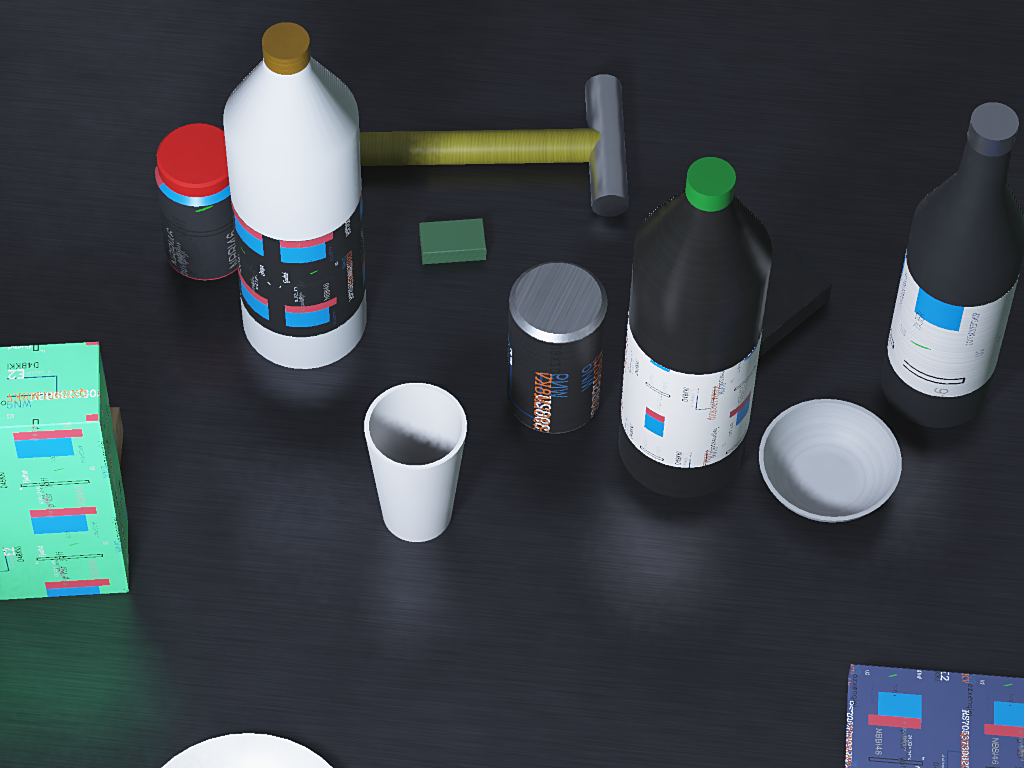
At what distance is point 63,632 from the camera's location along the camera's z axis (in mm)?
2175

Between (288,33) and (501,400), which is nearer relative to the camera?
(288,33)

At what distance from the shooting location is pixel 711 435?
7.136 feet

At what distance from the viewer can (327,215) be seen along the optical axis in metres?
2.148

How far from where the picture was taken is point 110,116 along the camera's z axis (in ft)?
7.906

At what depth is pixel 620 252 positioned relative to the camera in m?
2.350

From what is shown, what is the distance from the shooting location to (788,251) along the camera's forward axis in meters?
2.327

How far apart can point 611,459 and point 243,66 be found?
0.436 m

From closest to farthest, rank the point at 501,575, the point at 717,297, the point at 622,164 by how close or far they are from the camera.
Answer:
1. the point at 717,297
2. the point at 501,575
3. the point at 622,164

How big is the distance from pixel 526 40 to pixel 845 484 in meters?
0.448

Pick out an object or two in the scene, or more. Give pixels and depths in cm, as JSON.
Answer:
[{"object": "block", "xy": [452, 241], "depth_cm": 233.5}, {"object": "bowl", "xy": [830, 460], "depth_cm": 225.2}]

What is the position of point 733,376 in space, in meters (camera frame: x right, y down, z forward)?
(0.144, -0.005, 2.124)

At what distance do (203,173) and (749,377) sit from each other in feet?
1.328

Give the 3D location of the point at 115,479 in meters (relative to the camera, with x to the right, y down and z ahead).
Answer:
(-0.258, 0.062, 2.124)

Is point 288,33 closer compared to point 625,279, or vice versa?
point 288,33

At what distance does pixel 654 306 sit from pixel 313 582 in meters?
0.319

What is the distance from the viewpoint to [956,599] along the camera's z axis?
86.56 inches

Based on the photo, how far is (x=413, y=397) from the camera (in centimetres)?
216.2
